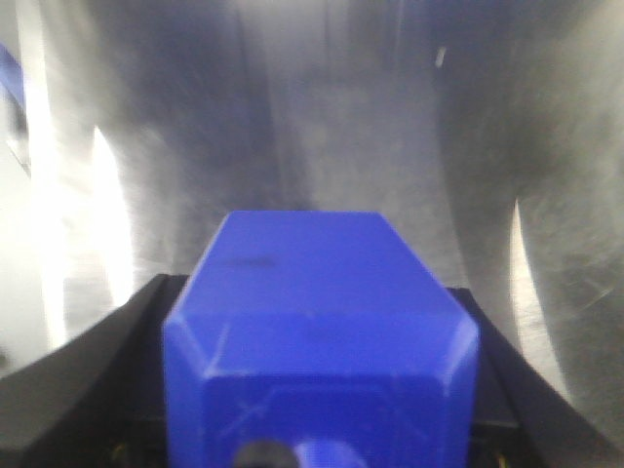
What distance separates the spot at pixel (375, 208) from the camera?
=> Approx. 26.9 cm
